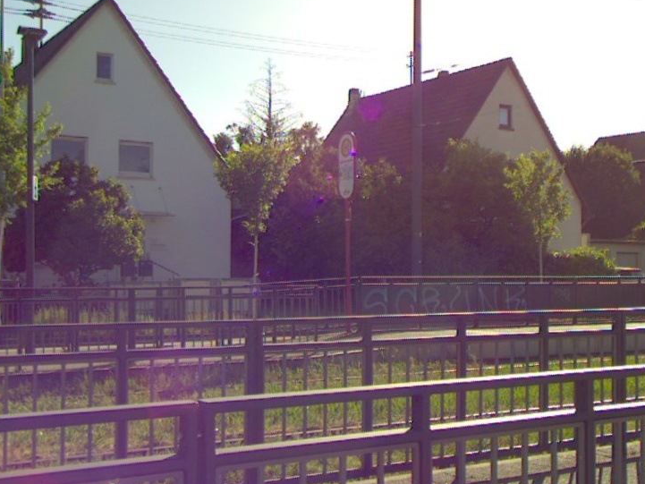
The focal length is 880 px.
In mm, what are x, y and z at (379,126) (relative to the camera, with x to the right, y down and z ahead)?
(2695, -5286, 42041)

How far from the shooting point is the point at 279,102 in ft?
121

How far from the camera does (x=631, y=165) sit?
6269 cm

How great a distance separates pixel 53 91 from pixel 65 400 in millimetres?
20428

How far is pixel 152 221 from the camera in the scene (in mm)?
29416

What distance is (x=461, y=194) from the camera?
3211 cm

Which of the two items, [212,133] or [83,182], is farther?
[212,133]

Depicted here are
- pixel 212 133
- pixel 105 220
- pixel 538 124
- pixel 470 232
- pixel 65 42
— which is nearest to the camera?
pixel 105 220

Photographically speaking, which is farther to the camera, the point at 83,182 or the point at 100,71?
the point at 100,71

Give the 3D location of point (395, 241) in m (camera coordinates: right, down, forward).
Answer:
(2.44, -0.04, 29.82)

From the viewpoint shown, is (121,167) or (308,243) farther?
(308,243)

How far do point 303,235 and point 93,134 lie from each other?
886 centimetres

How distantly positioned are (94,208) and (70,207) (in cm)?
74

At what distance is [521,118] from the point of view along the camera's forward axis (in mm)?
38939

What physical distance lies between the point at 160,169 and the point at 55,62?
477cm

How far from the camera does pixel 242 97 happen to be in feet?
118

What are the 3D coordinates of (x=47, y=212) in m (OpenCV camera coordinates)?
(-7.24, -0.75, 22.84)

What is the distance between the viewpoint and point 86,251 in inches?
923

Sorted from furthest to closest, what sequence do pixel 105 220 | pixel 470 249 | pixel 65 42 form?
pixel 470 249 > pixel 65 42 > pixel 105 220

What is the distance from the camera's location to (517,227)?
31.0 metres

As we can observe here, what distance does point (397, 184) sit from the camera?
106ft

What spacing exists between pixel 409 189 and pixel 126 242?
374 inches

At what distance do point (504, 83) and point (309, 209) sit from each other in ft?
39.7
